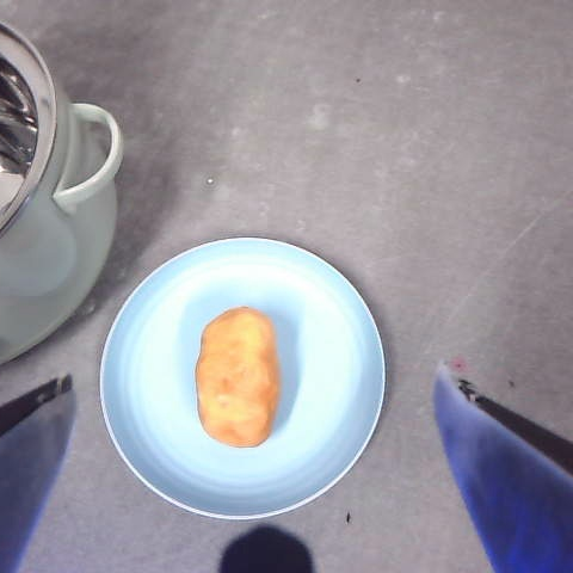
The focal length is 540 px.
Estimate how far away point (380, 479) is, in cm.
36.7
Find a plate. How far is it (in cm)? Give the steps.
Location: (344, 359)
Edge pixels: (113, 443), (371, 314)
Span in pixels = √((371 − 113)² + (443 − 314)²) = 288 px
Real span ≈ 19.9 cm
Depth = focal length × real span ÷ span in pixels = 540 × 19.9 ÷ 288 = 37.3 cm
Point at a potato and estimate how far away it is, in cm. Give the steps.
Location: (239, 375)
Edge pixels: (237, 307), (237, 447)
Span in pixels = 447 − 307 = 140 px
Real span ≈ 9.1 cm
Depth = focal length × real span ÷ span in pixels = 540 × 9.1 ÷ 140 = 35.1 cm
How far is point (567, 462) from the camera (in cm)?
9.0
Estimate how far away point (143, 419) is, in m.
0.38
